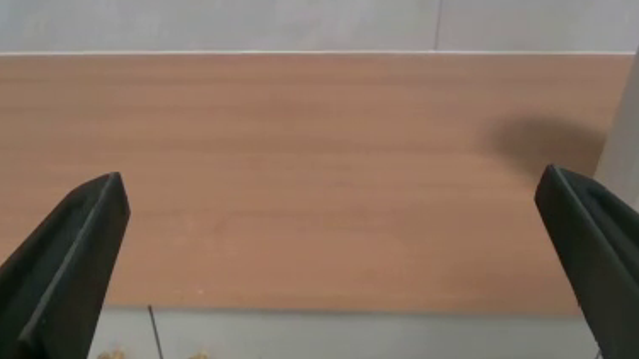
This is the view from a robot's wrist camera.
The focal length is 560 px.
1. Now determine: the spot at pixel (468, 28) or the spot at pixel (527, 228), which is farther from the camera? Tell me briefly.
The spot at pixel (468, 28) is more distant.
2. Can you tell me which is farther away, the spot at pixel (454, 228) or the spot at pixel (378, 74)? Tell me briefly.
The spot at pixel (378, 74), it's more distant.
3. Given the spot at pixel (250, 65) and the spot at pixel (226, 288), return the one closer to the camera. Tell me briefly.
The closer one is the spot at pixel (226, 288).
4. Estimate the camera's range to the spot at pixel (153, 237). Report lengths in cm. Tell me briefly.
It's 51 centimeters away.
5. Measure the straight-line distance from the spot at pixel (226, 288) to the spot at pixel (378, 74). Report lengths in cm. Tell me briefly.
53 centimeters or so.
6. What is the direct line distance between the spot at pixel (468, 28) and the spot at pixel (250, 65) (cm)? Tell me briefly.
roughly 37 centimeters
